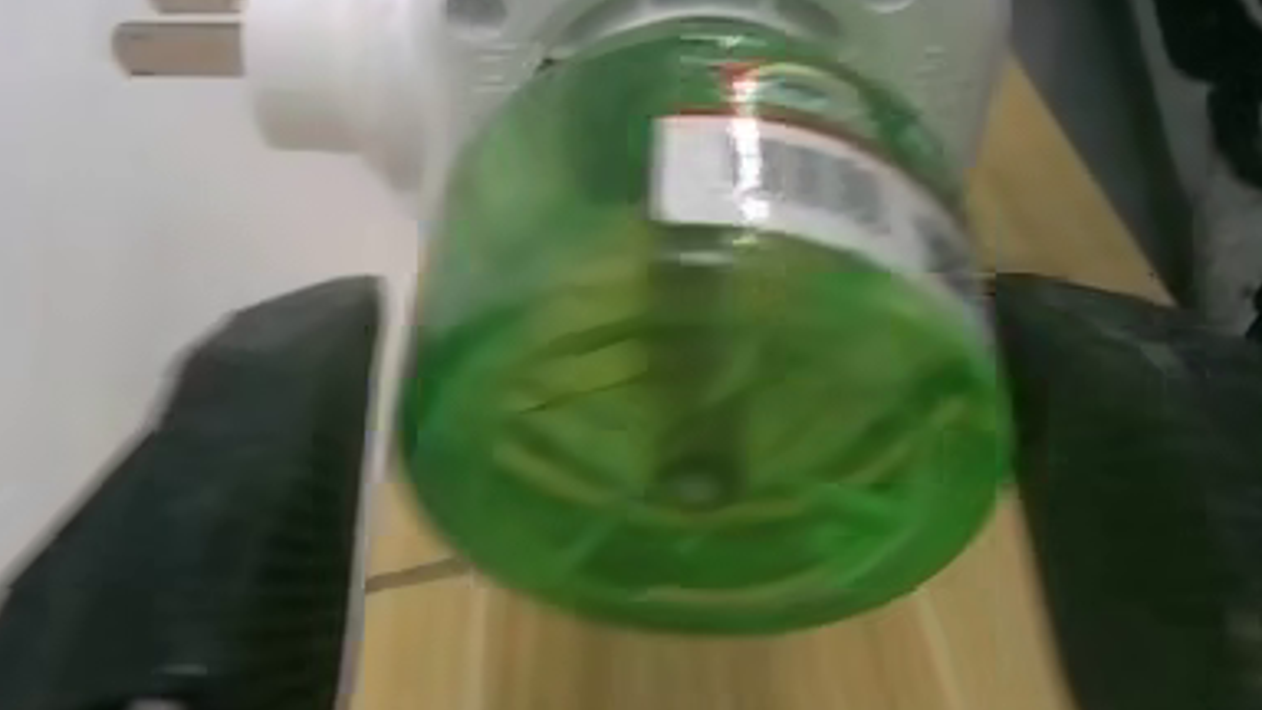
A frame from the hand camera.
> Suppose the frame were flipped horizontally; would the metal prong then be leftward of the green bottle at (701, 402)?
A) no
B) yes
A) no
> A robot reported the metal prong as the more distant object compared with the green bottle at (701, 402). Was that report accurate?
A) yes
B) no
A) yes
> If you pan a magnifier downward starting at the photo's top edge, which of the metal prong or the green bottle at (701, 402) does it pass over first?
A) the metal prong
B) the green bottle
A) the metal prong
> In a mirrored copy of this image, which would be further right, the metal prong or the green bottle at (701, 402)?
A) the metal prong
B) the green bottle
A) the metal prong
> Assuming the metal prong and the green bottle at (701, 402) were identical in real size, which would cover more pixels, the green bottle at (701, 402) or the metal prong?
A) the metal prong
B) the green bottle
B) the green bottle
